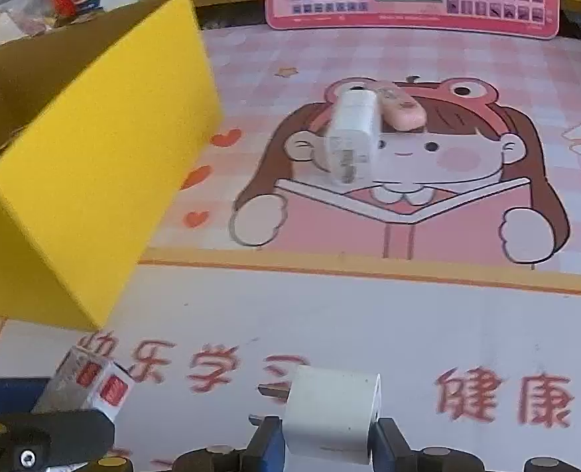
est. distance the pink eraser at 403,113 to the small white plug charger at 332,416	25.2cm.
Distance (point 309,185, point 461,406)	17.5cm.
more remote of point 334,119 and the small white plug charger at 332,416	Point 334,119.
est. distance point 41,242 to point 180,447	11.9cm.
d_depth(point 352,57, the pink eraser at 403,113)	11.9cm.
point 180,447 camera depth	21.1cm.
